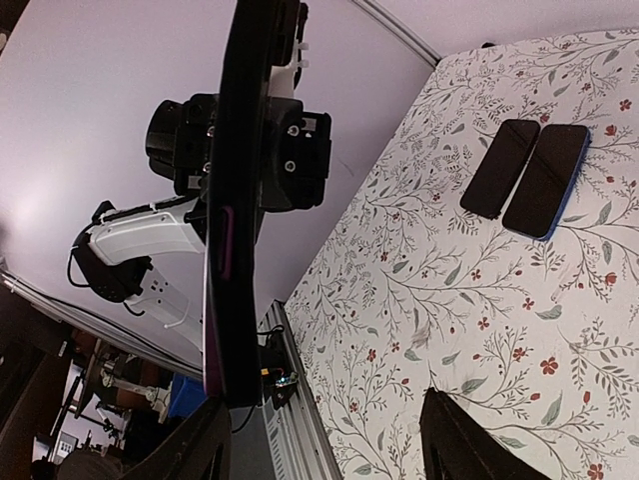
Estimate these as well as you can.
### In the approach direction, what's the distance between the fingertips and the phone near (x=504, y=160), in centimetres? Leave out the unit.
33.1

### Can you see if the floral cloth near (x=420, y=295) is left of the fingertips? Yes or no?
no

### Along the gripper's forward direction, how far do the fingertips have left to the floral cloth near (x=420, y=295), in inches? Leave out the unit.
11.5

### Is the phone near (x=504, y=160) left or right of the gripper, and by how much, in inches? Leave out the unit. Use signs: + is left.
-9.3

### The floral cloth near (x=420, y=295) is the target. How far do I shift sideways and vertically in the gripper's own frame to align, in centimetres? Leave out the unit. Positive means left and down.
[-12.9, 16.1]

